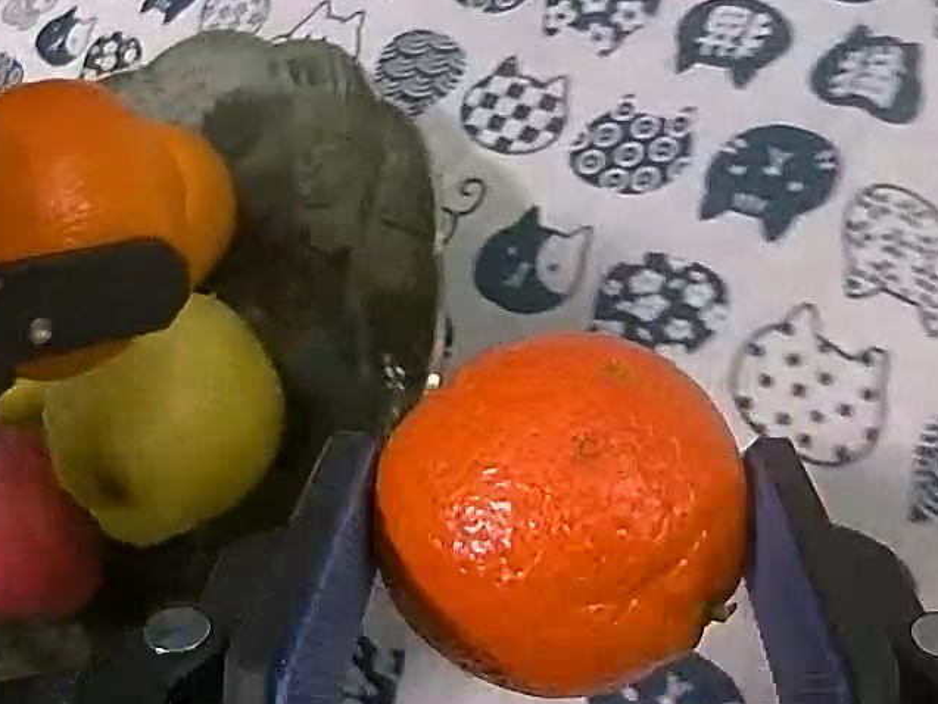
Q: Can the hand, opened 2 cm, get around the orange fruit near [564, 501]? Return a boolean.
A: False
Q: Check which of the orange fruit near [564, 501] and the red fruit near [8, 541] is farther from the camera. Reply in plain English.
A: I'd go with the red fruit.
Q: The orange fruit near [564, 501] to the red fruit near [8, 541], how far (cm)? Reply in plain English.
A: About 20.8 cm apart.
